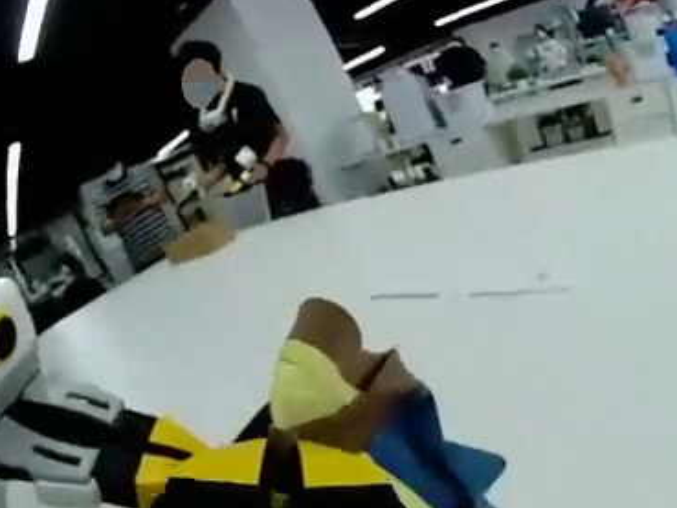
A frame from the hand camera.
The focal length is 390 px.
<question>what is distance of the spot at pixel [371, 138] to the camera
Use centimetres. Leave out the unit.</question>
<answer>275.5</answer>
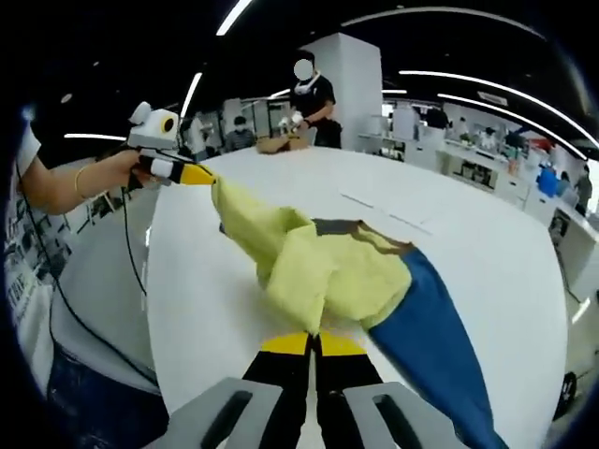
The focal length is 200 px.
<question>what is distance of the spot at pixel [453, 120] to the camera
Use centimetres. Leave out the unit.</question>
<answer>344.1</answer>
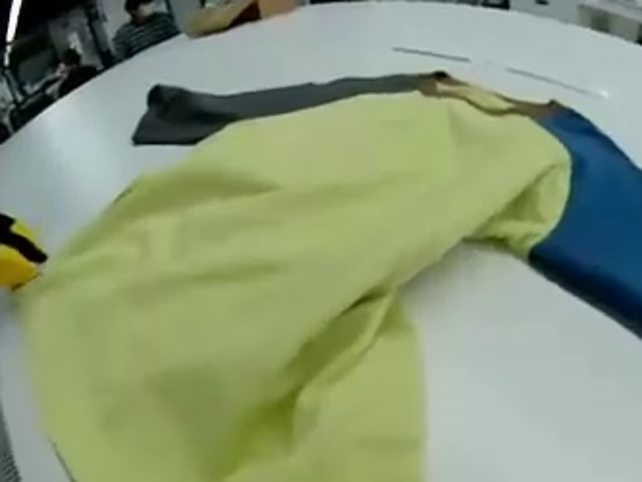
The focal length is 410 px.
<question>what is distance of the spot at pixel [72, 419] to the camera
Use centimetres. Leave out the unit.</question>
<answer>16.2</answer>
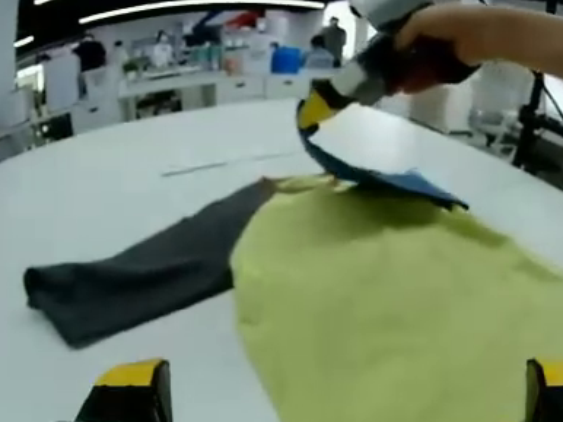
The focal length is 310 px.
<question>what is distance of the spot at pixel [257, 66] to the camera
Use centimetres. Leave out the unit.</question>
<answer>232.6</answer>
